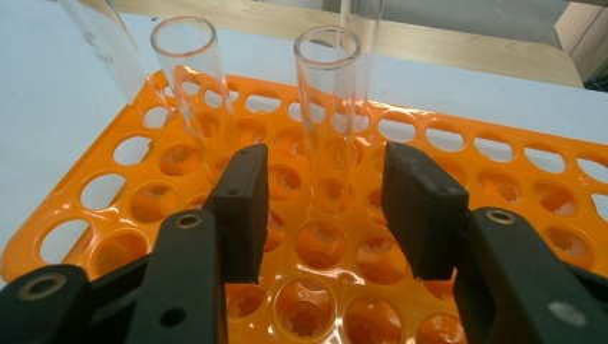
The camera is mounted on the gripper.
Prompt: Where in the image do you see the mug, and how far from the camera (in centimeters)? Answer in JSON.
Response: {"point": null, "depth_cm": null}

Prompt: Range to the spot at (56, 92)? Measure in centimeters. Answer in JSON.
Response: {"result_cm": 23.1}

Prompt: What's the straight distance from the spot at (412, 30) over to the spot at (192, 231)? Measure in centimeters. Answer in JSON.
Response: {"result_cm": 34.3}

